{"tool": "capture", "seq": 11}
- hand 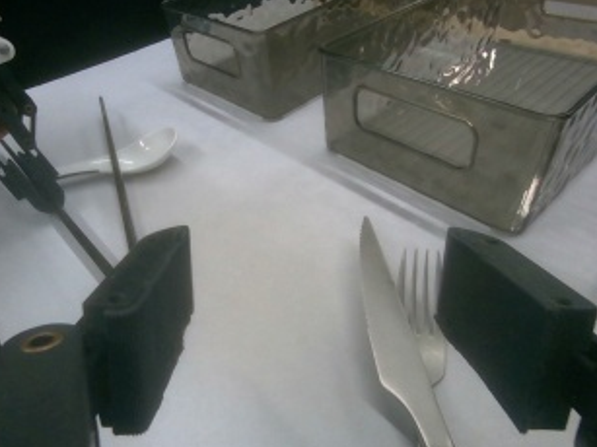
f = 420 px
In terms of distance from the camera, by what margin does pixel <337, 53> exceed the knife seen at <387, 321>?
About 0.074 metres

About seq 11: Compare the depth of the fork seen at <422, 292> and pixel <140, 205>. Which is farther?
Pixel <140, 205>

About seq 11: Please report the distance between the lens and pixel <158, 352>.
About 0.075 metres

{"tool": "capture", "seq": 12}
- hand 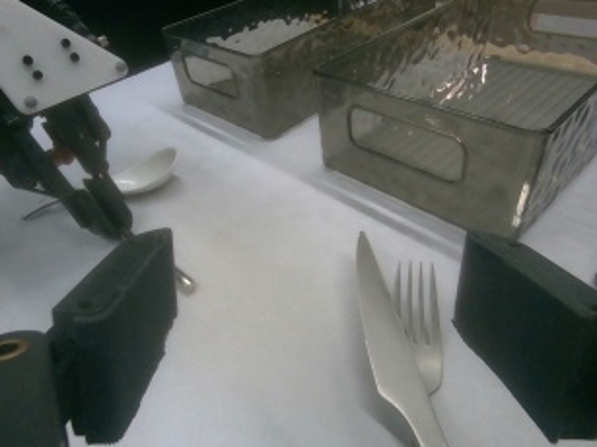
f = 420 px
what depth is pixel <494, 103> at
About 0.376 metres

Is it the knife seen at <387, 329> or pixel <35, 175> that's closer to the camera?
The knife seen at <387, 329>

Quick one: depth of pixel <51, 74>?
About 0.203 metres

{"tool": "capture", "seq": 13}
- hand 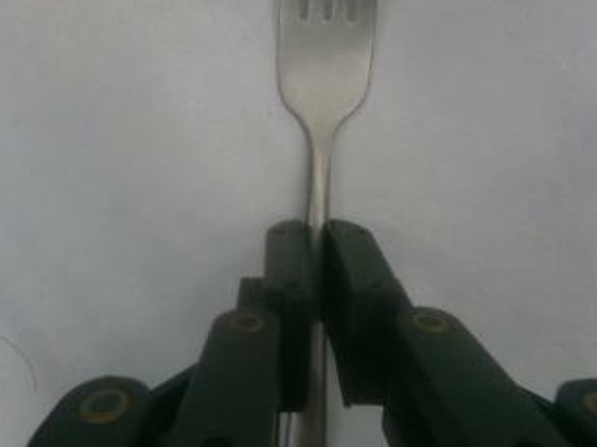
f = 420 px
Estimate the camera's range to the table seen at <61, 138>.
About 0.108 metres

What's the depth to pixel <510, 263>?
About 0.113 metres

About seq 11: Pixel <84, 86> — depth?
About 0.455 metres

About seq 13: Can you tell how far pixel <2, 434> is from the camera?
About 0.111 metres

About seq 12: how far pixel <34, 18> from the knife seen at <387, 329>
About 0.221 metres

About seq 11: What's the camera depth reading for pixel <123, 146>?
About 0.356 metres

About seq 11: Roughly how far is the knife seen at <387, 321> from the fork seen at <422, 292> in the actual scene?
About 0.039 metres

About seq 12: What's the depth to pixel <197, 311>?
About 0.237 metres

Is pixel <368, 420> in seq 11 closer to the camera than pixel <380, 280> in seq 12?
Yes

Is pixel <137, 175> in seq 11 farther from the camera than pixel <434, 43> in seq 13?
Yes

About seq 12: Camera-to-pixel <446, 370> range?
About 0.198 metres

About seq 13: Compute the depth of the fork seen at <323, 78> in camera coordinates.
About 0.091 metres

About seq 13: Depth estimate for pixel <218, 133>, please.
About 0.109 metres

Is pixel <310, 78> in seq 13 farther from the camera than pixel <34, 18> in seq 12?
No

